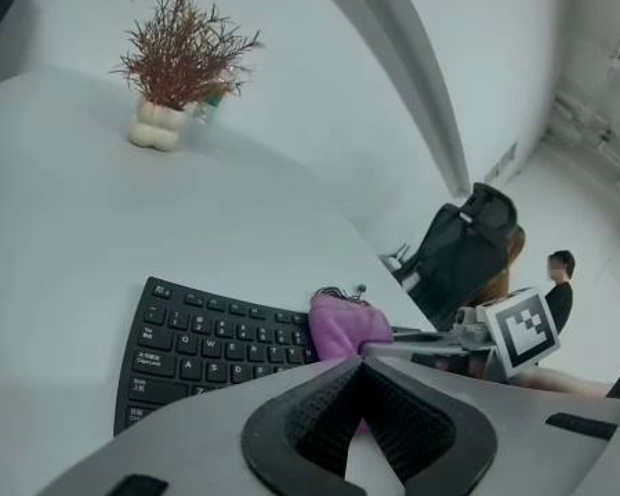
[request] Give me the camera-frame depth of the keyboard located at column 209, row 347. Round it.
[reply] The depth is 15 cm.
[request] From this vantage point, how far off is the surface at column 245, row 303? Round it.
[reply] Looks like 21 cm.
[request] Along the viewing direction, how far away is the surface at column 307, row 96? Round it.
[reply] Looks like 70 cm.
